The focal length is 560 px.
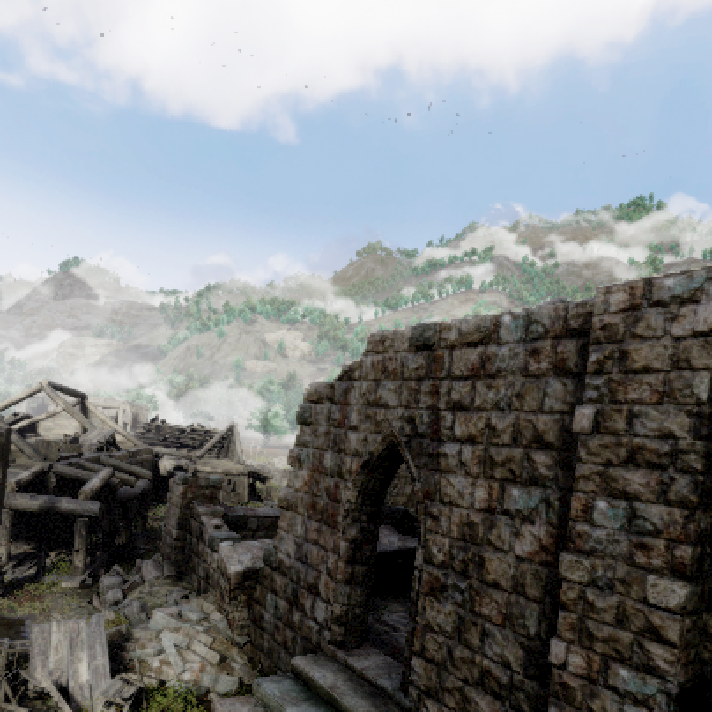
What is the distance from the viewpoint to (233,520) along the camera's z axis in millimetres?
17800

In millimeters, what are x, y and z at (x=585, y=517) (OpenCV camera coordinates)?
(2520, 1825, 6252)

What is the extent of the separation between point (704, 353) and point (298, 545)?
325 inches

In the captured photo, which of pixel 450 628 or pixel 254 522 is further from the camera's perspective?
pixel 254 522

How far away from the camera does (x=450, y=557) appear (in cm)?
810

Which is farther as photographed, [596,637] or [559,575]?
[559,575]

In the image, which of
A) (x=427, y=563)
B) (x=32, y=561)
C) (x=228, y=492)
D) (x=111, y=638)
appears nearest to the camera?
(x=427, y=563)

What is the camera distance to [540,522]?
7085mm

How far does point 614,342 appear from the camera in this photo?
646cm

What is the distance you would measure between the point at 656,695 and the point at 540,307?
4.63 m

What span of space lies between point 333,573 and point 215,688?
3896mm

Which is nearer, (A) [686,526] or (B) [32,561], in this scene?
(A) [686,526]

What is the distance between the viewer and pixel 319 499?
11.0 m

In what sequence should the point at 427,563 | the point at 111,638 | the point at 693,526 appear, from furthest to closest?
the point at 111,638, the point at 427,563, the point at 693,526

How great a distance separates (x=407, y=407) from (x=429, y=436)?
2.37 feet

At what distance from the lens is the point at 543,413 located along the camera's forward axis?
24.2 ft

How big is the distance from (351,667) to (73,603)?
9921 millimetres

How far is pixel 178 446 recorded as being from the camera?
159ft

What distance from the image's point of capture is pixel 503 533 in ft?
24.6

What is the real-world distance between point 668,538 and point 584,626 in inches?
53.3

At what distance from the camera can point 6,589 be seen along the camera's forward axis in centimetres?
1517

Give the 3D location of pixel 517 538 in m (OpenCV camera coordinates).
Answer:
(2.09, 2.43, 7.30)

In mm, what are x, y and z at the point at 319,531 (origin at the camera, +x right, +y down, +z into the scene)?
(-737, 3543, 10833)
